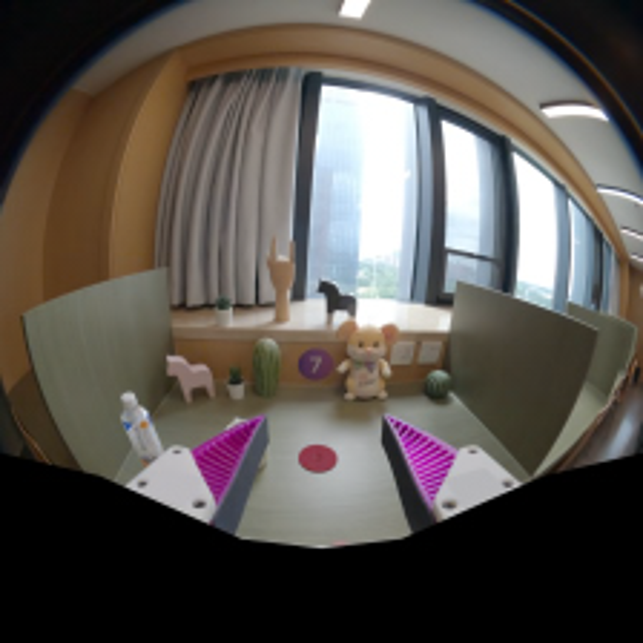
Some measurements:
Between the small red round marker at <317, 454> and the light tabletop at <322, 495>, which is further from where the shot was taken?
the small red round marker
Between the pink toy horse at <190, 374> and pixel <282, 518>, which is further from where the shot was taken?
the pink toy horse at <190, 374>
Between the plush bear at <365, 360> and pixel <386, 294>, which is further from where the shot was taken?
pixel <386, 294>
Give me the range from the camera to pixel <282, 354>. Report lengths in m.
0.817 m
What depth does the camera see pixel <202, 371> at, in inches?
26.9 in
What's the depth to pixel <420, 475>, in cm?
8.1 cm
